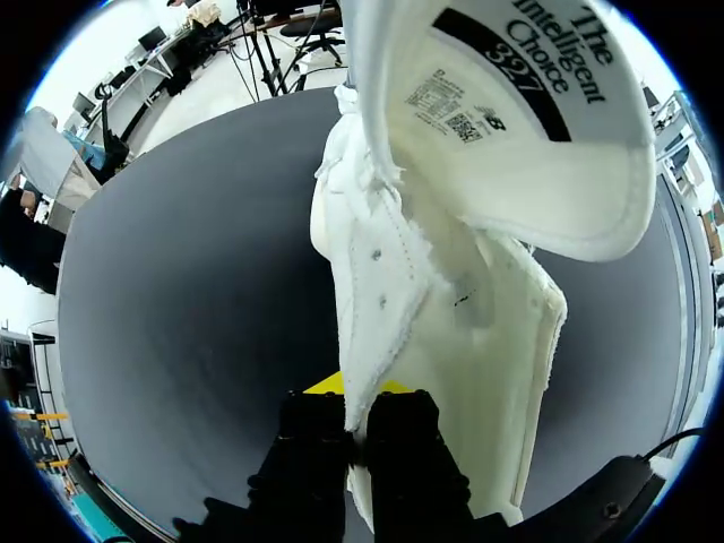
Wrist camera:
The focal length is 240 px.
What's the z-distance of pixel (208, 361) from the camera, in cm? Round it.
17 centimetres.
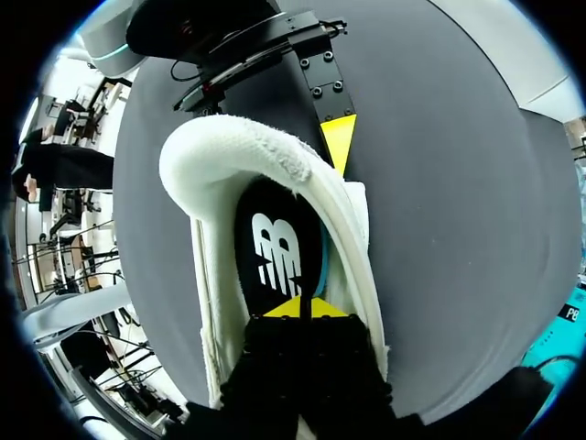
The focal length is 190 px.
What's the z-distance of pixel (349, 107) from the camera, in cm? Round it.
9 centimetres.
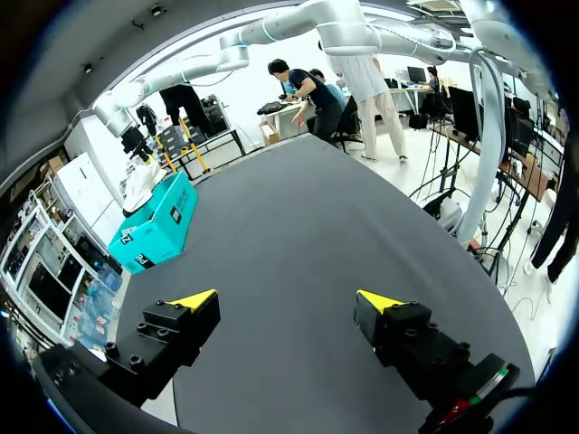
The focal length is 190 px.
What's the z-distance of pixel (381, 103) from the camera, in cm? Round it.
153 centimetres.
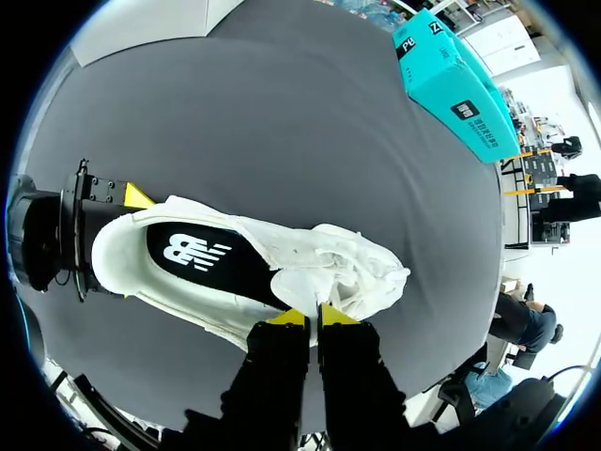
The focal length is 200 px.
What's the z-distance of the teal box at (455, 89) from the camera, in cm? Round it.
23 centimetres.
